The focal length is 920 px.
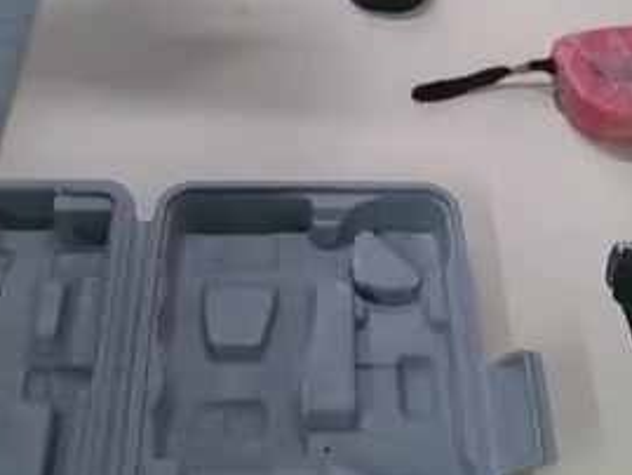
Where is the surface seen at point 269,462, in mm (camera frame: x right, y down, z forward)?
(-17, 76, 317)

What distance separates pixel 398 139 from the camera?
16.06 inches

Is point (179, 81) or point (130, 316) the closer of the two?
point (130, 316)

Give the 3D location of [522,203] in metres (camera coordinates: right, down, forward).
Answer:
(0.084, -0.015, 0.390)

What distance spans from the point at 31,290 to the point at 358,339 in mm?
128

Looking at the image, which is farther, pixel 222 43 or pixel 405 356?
pixel 222 43

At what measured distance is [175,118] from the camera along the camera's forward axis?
414mm

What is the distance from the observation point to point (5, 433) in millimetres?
317

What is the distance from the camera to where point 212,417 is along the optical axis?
12.86 inches

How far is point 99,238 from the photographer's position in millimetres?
368

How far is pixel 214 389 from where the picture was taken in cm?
33.3

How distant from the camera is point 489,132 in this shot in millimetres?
410

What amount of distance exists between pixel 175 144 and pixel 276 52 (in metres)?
0.071

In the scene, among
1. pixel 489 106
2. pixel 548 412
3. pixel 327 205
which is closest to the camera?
pixel 548 412

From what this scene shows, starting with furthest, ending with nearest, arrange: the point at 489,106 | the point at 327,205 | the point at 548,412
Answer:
the point at 489,106 → the point at 327,205 → the point at 548,412

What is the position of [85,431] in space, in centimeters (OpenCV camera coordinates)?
(-7.9, 6.5, 31.1)

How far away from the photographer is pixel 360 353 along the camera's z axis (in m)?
0.341

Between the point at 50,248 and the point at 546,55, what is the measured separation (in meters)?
0.242

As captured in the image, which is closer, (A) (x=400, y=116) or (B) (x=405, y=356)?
(B) (x=405, y=356)

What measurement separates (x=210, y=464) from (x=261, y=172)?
133 millimetres

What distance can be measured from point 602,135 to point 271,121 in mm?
142

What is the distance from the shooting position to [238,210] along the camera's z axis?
0.371 m

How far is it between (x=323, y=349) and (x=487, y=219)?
96 millimetres
